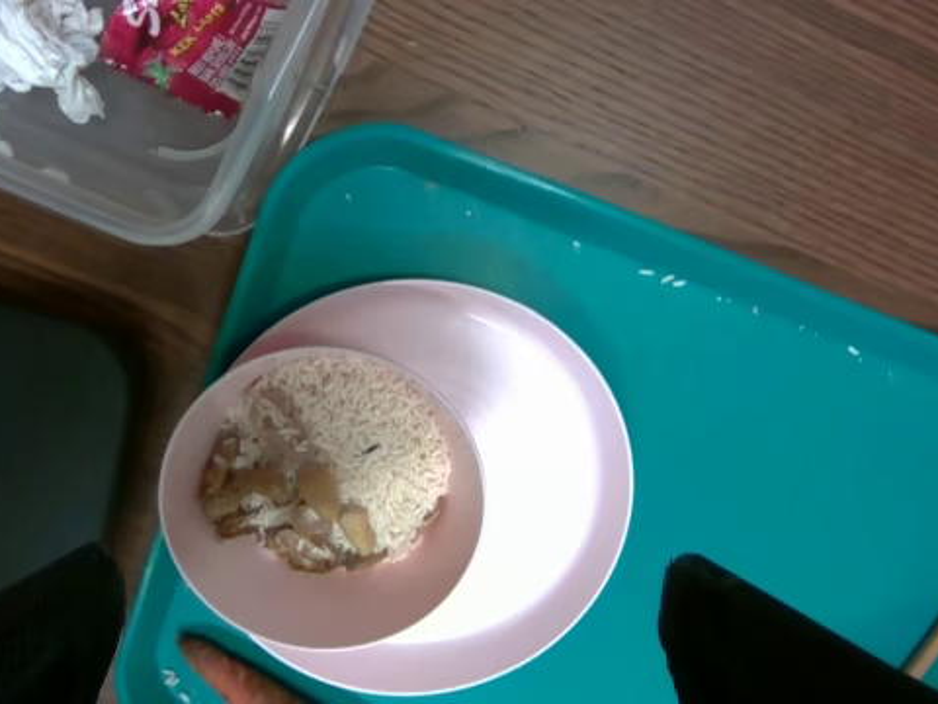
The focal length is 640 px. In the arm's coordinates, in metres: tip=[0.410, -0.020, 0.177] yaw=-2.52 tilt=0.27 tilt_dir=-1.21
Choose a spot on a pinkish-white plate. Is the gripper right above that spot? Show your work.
Pinkish-white plate: at (516, 378)
Where the gripper would land: (363, 360)
Error right in the picture ≈ 0.066 m
Error up in the picture ≈ -0.011 m
Picture right, in the arm's axes = (cos(yaw), sin(yaw)) = (cos(-2.52), sin(-2.52)) = (-0.813, -0.582)
Picture up, in the arm's axes = (-sin(yaw), cos(yaw)) = (0.582, -0.813)
Move = error right * picture right + error up * picture up = 0.066 * (-0.813, -0.582) + (-0.011) * (0.582, -0.813) = (-0.060, -0.029) m
Goal = tip + move = (0.410, -0.020) + (-0.060, -0.029) = (0.350, -0.049) m
Distance to move = sqrt((-0.060)^2 + (-0.029)^2) = 0.067 m
Lined up (within 0.02 m)? 0.067 >= 0.02, so no
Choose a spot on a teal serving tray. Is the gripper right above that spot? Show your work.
Teal serving tray: at (825, 423)
Where the gripper would land: (363, 360)
Error right in the picture ≈ 0.214 m
Error up in the picture ≈ -0.034 m
Picture right, in the arm's axes = (cos(yaw), sin(yaw)) = (cos(-2.52), sin(-2.52)) = (-0.813, -0.582)
Picture up, in the arm's axes = (-sin(yaw), cos(yaw)) = (0.582, -0.813)
Move = error right * picture right + error up * picture up = 0.214 * (-0.813, -0.582) + (-0.034) * (0.582, -0.813) = (-0.194, -0.097) m
Goal = tip + move = (0.410, -0.020) + (-0.194, -0.097) = (0.216, -0.117) m
Distance to move = sqrt((-0.194)^2 + (-0.097)^2) = 0.217 m
Lined up (within 0.02 m)? 0.217 >= 0.02, so no
